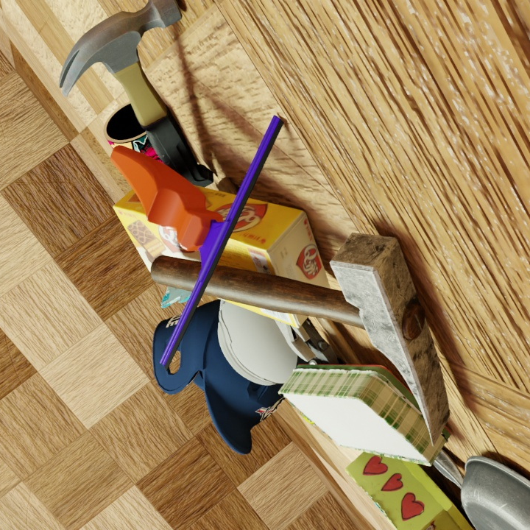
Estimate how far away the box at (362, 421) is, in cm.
76.1
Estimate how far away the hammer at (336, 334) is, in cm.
80.2
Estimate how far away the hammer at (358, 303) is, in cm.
62.7
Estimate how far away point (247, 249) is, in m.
0.682
